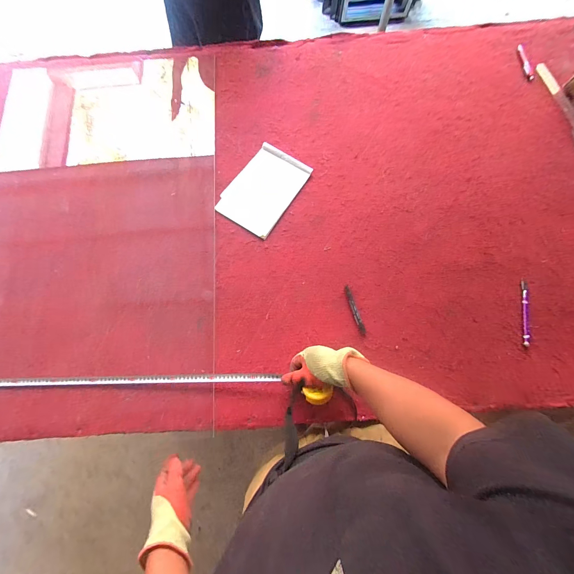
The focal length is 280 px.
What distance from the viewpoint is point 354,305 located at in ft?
2.381

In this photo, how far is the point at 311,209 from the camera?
2.661ft

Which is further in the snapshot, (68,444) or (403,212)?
(68,444)

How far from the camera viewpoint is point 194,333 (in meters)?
0.724

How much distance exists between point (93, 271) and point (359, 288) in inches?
28.36

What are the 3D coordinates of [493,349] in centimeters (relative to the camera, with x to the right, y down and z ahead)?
(51.1, 15.4, 69.9)

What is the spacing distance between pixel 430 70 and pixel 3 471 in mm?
2529

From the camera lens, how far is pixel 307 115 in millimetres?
905

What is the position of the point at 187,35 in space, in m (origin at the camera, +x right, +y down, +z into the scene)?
(-0.407, -1.032, 1.155)

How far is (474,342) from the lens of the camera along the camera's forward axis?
0.706m

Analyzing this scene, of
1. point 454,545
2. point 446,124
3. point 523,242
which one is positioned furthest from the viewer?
point 446,124

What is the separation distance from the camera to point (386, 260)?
76.7cm

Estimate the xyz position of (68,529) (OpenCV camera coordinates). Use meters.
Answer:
(-1.030, 1.146, 1.330)

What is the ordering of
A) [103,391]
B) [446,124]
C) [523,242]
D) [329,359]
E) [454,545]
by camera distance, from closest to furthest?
[454,545]
[329,359]
[103,391]
[523,242]
[446,124]

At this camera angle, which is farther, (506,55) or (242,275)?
(506,55)

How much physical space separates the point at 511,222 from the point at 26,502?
2.222 meters

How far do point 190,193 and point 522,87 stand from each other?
1.154 m

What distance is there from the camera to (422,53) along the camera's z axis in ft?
3.219

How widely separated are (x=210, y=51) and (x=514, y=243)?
1178mm

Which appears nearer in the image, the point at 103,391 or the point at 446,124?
the point at 103,391

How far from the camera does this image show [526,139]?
2.888ft

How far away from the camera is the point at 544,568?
17.0 cm

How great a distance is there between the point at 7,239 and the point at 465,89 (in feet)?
4.943
